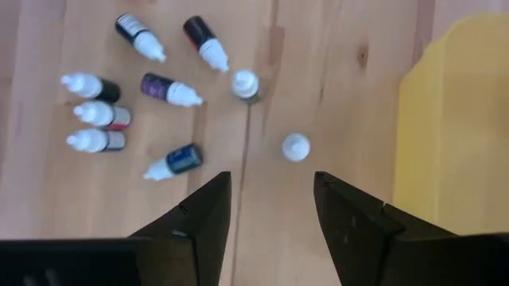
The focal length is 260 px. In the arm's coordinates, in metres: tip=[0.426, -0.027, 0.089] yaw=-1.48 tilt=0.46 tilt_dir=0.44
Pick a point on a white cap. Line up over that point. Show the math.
White cap: at (296, 147)
Going straight down, the gripper lands at: (286, 173)
Offset right in the picture ≈ 0.008 m
Offset up in the picture ≈ 0.018 m
Picture right, in the arm's axes = (cos(yaw), sin(yaw)) = (cos(-1.48), sin(-1.48)) = (0.091, -0.996)
Picture up, in the arm's axes = (-sin(yaw), cos(yaw)) = (0.996, 0.091)
Move = offset right · picture right + offset up · picture up = 0.008 · (0.091, -0.996) + 0.018 · (0.996, 0.091) = (0.019, -0.006) m
Target = tip + move = (0.426, -0.027) + (0.019, -0.006) = (0.445, -0.033) m
Length of the move = √(0.019² + (-0.006)²) = 0.01992 m
Lined up already (within 0.02 m)? 0.01992 < 0.02, so yes
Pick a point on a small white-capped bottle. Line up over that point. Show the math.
Small white-capped bottle: at (161, 87)
Going straight down, the gripper lands at: (286, 173)
Offset right in the picture ≈ -0.094 m
Offset up in the picture ≈ 0.065 m
Picture right, in the arm's axes = (cos(yaw), sin(yaw)) = (cos(-1.48), sin(-1.48)) = (0.091, -0.996)
Picture up, in the arm's axes = (-sin(yaw), cos(yaw)) = (0.996, 0.091)
Move = offset right · picture right + offset up · picture up = -0.094 · (0.091, -0.996) + 0.065 · (0.996, 0.091) = (0.056, 0.100) m
Target = tip + move = (0.426, -0.027) + (0.056, 0.100) = (0.482, 0.073) m
Length of the move = √(0.056² + 0.100²) = 0.115 m
Lined up already (within 0.02 m)? 0.115 ≥ 0.02, so no
